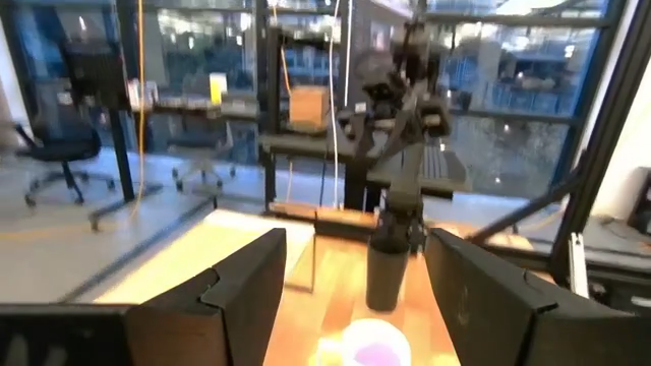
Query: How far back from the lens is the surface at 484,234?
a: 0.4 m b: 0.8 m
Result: b: 0.8 m
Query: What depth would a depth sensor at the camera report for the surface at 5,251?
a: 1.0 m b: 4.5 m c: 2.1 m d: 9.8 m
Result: c: 2.1 m
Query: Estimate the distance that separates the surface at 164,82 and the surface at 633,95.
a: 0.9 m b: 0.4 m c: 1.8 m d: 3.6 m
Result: d: 3.6 m
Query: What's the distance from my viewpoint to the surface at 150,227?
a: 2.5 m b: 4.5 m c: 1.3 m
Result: a: 2.5 m
